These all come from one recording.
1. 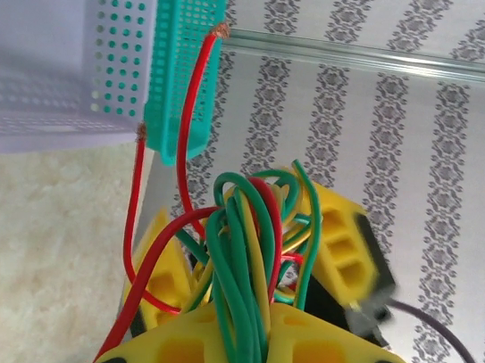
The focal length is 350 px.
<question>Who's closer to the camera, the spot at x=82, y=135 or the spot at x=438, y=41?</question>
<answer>spot at x=82, y=135</answer>
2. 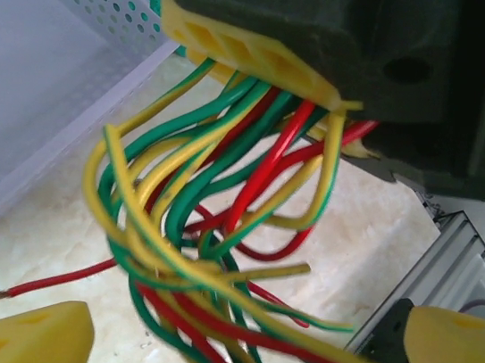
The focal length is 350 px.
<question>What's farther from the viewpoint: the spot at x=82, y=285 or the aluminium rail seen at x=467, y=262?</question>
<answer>aluminium rail seen at x=467, y=262</answer>
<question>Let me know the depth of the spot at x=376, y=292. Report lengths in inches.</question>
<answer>17.0</answer>
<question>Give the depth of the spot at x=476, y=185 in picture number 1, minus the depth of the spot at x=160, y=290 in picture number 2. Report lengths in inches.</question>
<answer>25.6</answer>
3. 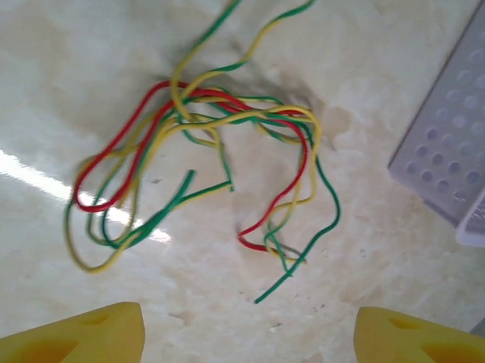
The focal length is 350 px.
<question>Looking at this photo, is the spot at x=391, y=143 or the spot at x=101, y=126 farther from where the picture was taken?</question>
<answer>spot at x=391, y=143</answer>
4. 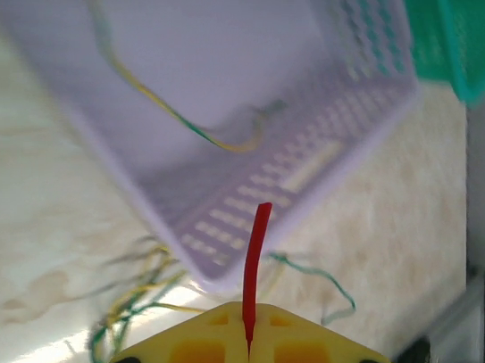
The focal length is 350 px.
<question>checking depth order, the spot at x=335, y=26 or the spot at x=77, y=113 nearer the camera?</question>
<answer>spot at x=77, y=113</answer>
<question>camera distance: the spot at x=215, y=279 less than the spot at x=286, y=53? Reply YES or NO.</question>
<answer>YES</answer>
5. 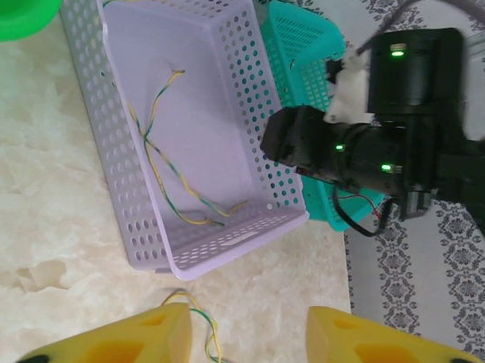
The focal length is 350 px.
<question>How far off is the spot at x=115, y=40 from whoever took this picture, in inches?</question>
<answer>16.2</answer>
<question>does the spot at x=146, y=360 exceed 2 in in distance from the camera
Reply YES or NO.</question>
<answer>YES</answer>
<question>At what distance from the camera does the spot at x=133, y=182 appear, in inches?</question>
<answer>13.0</answer>
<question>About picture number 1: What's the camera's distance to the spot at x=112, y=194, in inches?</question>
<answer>21.8</answer>
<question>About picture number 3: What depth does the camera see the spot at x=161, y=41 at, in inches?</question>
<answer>7.1</answer>
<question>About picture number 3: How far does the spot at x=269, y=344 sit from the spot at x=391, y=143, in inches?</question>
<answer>9.2</answer>
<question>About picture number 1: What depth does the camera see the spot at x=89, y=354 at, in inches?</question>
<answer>21.8</answer>
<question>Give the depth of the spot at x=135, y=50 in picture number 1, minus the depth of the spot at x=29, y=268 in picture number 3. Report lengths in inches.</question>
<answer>7.7</answer>
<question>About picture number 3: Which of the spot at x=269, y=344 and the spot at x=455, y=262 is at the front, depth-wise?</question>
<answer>spot at x=269, y=344</answer>
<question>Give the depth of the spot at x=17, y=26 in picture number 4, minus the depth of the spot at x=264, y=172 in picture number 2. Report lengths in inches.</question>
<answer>5.2</answer>
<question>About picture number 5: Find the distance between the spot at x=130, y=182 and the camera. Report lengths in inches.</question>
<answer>13.1</answer>
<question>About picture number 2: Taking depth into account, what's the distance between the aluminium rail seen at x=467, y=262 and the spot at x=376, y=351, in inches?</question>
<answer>10.0</answer>
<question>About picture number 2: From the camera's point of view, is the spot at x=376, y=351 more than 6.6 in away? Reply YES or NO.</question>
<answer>YES</answer>
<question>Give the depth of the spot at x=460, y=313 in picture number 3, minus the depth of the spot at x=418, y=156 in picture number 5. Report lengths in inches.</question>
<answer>11.6</answer>
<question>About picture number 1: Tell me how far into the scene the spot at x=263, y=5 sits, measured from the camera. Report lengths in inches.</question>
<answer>28.4</answer>
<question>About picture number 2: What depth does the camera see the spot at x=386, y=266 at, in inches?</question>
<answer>17.9</answer>
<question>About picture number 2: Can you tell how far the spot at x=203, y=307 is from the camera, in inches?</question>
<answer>3.5</answer>
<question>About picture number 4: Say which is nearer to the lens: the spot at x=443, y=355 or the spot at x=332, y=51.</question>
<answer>spot at x=332, y=51</answer>
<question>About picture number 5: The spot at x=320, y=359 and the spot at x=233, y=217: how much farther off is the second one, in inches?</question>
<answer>16.4</answer>
